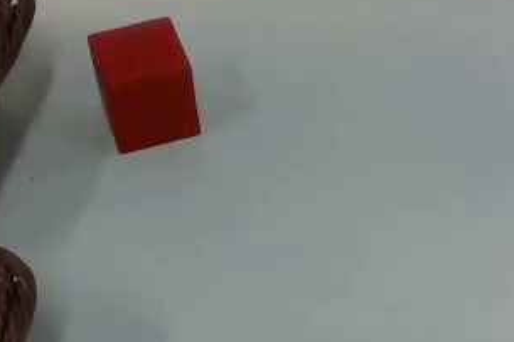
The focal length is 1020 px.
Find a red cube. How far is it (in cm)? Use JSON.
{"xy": [144, 85], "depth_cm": 55.2}
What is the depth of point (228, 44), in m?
0.641
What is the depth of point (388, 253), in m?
0.518
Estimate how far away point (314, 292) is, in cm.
50.5
